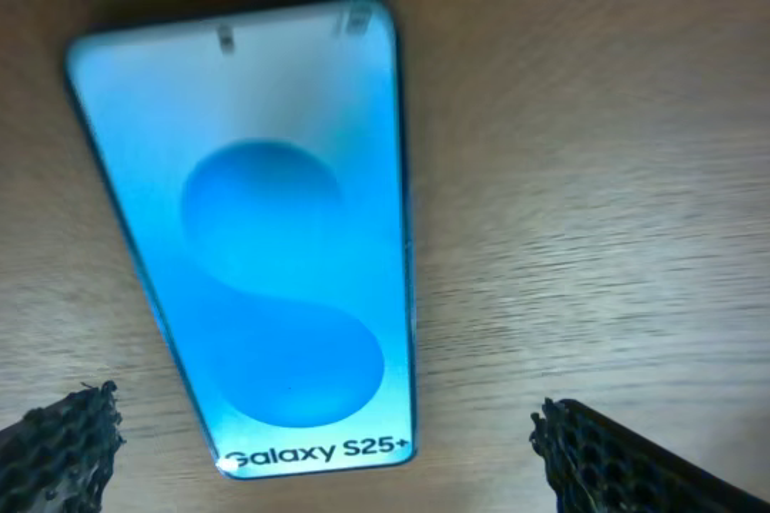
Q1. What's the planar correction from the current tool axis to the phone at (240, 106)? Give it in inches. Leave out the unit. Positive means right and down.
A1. [-0.8, -2.3]

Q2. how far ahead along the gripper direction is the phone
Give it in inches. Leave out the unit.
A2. 1.4

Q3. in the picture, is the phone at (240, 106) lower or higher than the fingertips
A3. higher

